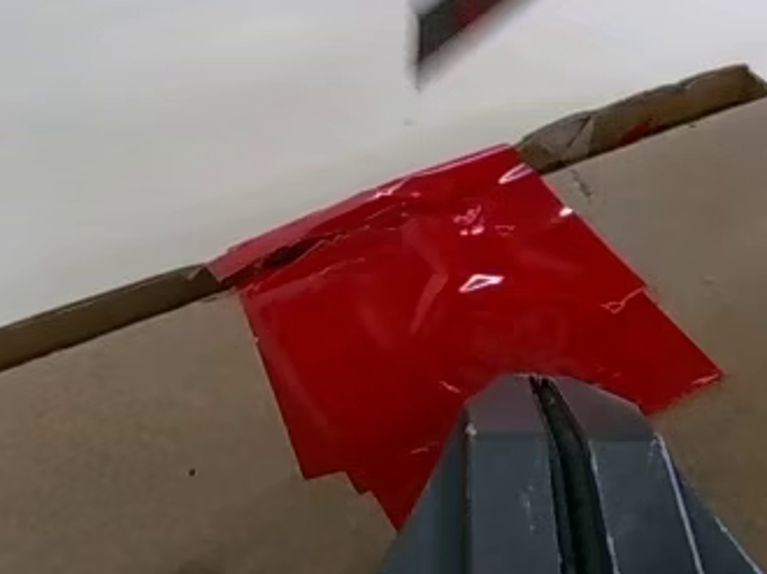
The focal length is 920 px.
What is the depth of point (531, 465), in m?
0.074
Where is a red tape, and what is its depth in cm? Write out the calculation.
Location: (456, 321)
Edges: (279, 404), (615, 254)
Size in the image = √((615 - 279)² + (404 - 254)²) = 368 px
Physical size ≈ 5.1 cm
Depth = focal length · physical size / size in the image = 920 · 5.1 / 368 = 12.8 cm
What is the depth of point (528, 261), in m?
0.129
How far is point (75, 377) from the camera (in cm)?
11.5
